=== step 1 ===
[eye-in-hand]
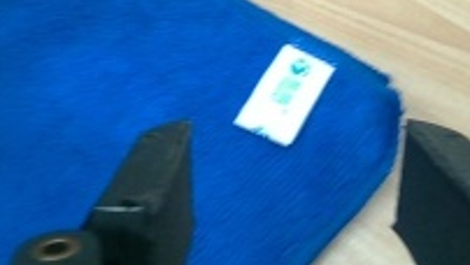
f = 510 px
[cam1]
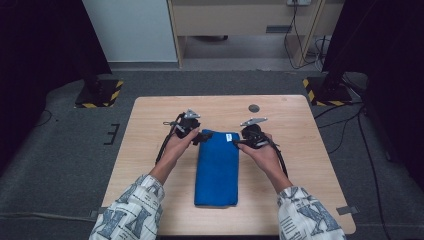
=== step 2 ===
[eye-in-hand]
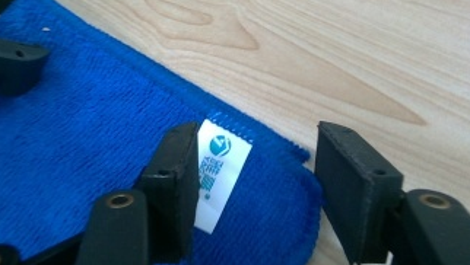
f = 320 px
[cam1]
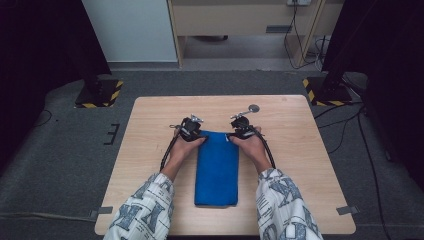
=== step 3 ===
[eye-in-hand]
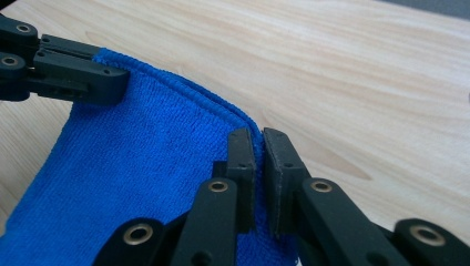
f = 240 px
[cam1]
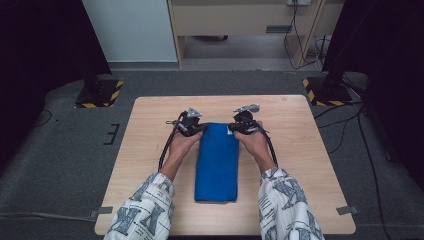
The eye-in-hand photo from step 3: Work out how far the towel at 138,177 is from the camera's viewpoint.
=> 12.3cm
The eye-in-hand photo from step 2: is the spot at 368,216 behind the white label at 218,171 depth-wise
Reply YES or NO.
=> NO
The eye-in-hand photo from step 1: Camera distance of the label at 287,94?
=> 17.2cm
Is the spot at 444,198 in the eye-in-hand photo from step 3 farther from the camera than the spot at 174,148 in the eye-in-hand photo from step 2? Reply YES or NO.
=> YES
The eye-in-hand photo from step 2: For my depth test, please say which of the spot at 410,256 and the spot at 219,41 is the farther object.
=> The spot at 219,41
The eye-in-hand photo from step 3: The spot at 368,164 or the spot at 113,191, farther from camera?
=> The spot at 368,164
